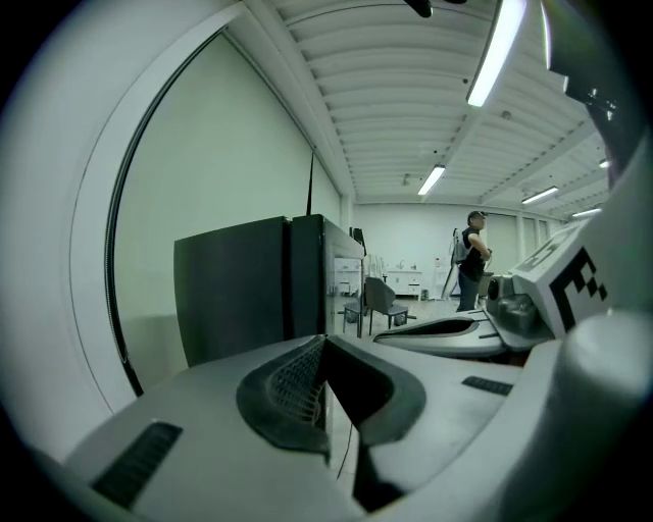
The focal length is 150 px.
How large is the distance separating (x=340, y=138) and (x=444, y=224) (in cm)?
374.5

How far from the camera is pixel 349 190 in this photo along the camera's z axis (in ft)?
11.954

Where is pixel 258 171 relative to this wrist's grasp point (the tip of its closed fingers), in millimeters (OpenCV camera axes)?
(-521, -734, 925)

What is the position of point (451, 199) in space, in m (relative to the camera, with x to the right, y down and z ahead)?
(3.661, -1.781, 3.592)

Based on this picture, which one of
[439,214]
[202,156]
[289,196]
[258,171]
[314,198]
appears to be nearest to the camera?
[202,156]

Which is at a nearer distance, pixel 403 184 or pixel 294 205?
pixel 294 205

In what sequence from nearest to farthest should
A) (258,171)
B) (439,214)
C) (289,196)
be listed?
1. (258,171)
2. (289,196)
3. (439,214)

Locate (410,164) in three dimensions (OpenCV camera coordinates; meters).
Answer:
(1.746, -1.972, 2.642)

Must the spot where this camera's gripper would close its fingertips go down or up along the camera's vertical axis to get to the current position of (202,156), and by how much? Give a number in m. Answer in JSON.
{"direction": "up", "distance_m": 0.596}

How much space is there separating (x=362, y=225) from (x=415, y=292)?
241.3 cm

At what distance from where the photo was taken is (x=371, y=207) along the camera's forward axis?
14.475 feet

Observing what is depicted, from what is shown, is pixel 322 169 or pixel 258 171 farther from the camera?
pixel 322 169

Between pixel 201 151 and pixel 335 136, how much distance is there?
216.1cm

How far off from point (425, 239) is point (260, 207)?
4393 millimetres

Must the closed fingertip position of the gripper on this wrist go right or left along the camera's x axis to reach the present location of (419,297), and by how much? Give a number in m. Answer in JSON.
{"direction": "right", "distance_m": 2.573}

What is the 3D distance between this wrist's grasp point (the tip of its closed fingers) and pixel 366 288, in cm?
195.1

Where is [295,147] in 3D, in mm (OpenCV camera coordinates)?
(-349, -1307, 1531)

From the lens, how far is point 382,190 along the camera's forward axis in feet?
13.045

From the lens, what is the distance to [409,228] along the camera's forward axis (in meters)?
4.073

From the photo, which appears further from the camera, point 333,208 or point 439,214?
point 439,214

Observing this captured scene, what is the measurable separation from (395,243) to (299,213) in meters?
3.340

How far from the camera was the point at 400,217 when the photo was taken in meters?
4.162

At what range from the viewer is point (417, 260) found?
3.964 m

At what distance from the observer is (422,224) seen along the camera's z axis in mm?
3974

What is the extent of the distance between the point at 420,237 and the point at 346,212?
227.7 cm

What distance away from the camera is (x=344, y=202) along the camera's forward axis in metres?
3.729

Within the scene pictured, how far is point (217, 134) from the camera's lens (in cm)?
63.4
